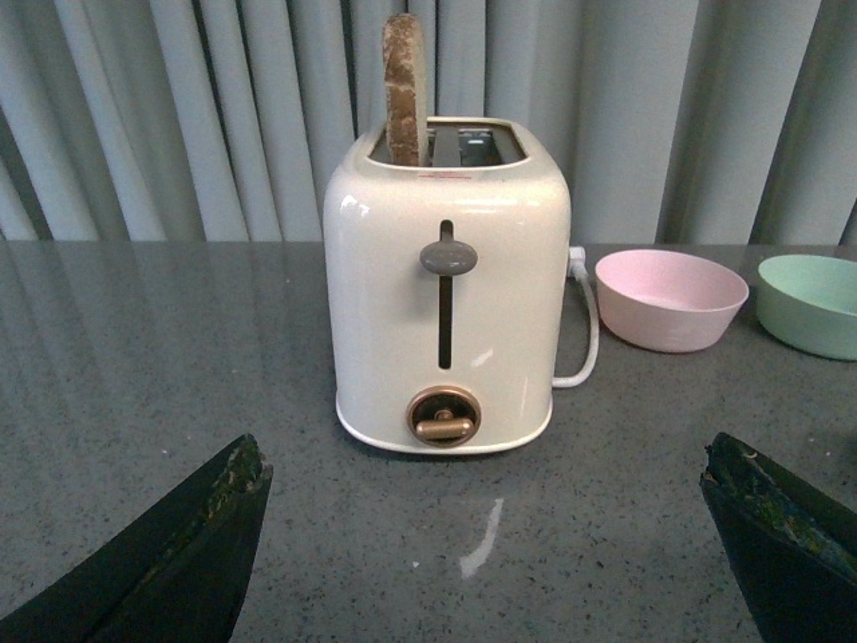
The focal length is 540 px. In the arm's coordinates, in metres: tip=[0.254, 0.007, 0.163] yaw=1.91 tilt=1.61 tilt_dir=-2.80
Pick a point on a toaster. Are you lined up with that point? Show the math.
Toaster: at (447, 251)
Where the gripper would land, going straight down: below the image
Error right in the image ~ -0.001 m
Error up in the image ~ 0.131 m
Image right, in the arm's axes = (cos(yaw), sin(yaw)) = (cos(1.91), sin(1.91)) = (-0.333, 0.943)
Image up, in the arm's axes = (-sin(yaw), cos(yaw)) = (-0.943, -0.333)
Move = error right * image right + error up * image up = -0.001 * (-0.333, 0.943) + 0.131 * (-0.943, -0.333) = (-0.123, -0.045) m
Goal = tip + move = (0.254, 0.007) + (-0.123, -0.045) = (0.131, -0.038) m
Distance to move = sqrt((-0.123)**2 + (-0.045)**2) = 0.131 m
Lined up (within 0.02 m)? 0.131 >= 0.02, so no
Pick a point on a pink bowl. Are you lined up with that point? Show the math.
Pink bowl: at (679, 315)
Where the gripper would land, going straight down: below the image
Error right in the image ~ 0.176 m
Error up in the image ~ 0.268 m
Image right, in the arm's axes = (cos(yaw), sin(yaw)) = (cos(1.91), sin(1.91)) = (-0.333, 0.943)
Image up, in the arm's axes = (-sin(yaw), cos(yaw)) = (-0.943, -0.333)
Move = error right * image right + error up * image up = 0.176 * (-0.333, 0.943) + 0.268 * (-0.943, -0.333) = (-0.311, 0.077) m
Goal = tip + move = (0.254, 0.007) + (-0.311, 0.077) = (-0.057, 0.084) m
Distance to move = sqrt((-0.311)**2 + 0.077**2) = 0.320 m
Lined up (within 0.02 m)? 0.320 >= 0.02, so no
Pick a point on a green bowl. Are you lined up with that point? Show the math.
Green bowl: at (813, 318)
Where the gripper would land, going straight down: below the image
Error right in the image ~ 0.283 m
Error up in the image ~ 0.276 m
Image right, in the arm's axes = (cos(yaw), sin(yaw)) = (cos(1.91), sin(1.91)) = (-0.333, 0.943)
Image up, in the arm's axes = (-sin(yaw), cos(yaw)) = (-0.943, -0.333)
Move = error right * image right + error up * image up = 0.283 * (-0.333, 0.943) + 0.276 * (-0.943, -0.333) = (-0.355, 0.175) m
Goal = tip + move = (0.254, 0.007) + (-0.355, 0.175) = (-0.101, 0.182) m
Distance to move = sqrt((-0.355)**2 + 0.175**2) = 0.396 m
Lined up (within 0.02 m)? 0.396 >= 0.02, so no
